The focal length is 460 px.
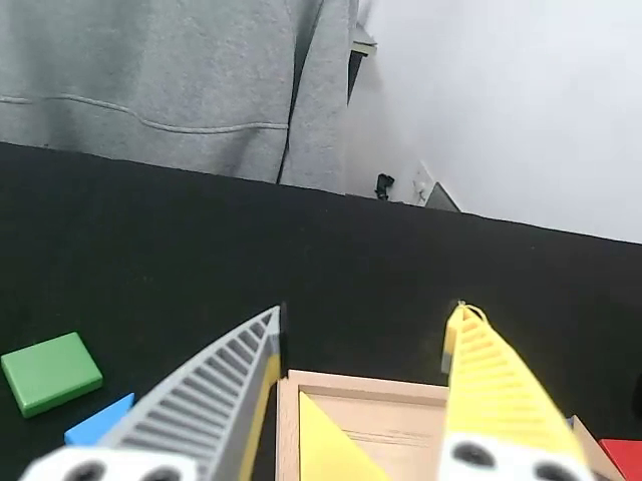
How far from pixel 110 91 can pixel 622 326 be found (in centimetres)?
52.4

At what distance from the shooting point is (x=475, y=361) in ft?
0.343

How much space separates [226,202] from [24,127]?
0.717ft

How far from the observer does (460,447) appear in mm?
76

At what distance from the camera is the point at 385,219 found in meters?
0.444

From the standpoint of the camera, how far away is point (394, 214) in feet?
1.496

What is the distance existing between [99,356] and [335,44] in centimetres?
38.2

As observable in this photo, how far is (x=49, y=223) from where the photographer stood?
319 millimetres

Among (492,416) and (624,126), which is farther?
(624,126)

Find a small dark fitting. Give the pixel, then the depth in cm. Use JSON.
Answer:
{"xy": [384, 184], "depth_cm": 120.5}

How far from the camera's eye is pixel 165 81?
45.2 cm

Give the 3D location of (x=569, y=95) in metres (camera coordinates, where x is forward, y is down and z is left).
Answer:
(0.734, -0.224, -0.414)

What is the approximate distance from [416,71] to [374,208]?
78.7 centimetres

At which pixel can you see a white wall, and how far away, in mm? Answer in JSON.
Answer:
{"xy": [523, 100], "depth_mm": 824}

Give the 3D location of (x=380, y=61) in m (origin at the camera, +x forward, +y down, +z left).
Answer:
(1.222, -0.465, -0.187)

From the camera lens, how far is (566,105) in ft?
2.422

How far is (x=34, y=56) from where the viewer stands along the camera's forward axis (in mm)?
416

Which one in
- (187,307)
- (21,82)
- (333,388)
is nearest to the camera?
(333,388)

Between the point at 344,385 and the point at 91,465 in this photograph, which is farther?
the point at 344,385
